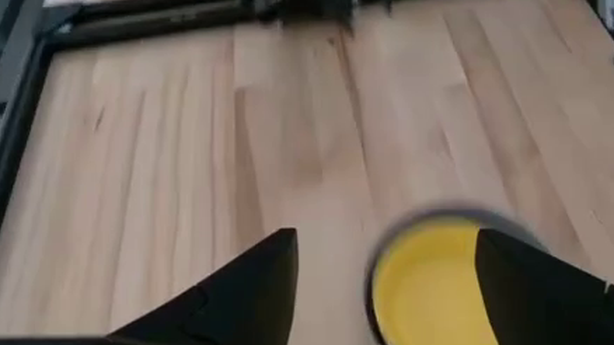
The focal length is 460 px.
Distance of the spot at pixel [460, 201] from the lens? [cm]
45.0
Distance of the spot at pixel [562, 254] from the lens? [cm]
40.5
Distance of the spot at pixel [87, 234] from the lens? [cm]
49.2
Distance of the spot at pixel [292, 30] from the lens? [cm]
62.5
